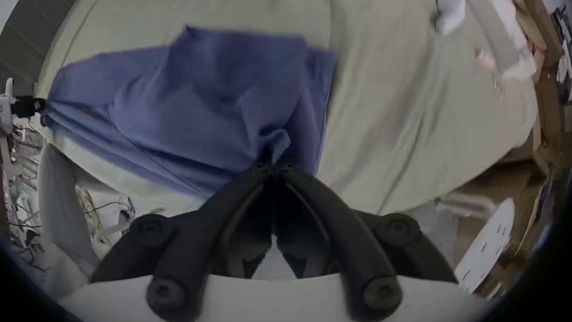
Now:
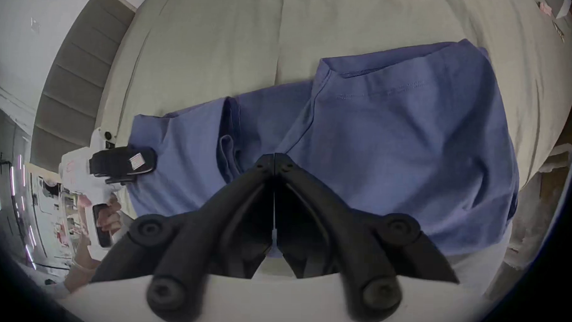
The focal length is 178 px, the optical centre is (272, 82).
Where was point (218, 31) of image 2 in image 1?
[149, 2]
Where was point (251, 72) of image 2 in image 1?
[152, 39]
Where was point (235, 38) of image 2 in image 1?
[155, 11]
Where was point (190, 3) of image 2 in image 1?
out of view
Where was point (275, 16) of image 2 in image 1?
[185, 0]
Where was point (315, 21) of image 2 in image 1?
[206, 10]
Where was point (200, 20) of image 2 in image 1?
out of view
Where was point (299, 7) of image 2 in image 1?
out of view
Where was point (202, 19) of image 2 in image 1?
out of view
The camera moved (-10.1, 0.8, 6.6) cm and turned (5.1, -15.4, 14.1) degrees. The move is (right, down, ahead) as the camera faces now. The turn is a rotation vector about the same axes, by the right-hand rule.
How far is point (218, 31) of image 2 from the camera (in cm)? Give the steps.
Match in image 1: (149, 2)
Lens distortion: too large to triangulate
Depth by eye ≈ 28.1 cm
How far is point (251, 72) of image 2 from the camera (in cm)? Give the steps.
Match in image 1: (152, 39)
Lens distortion: too large to triangulate
Depth by eye ≈ 21.2 cm
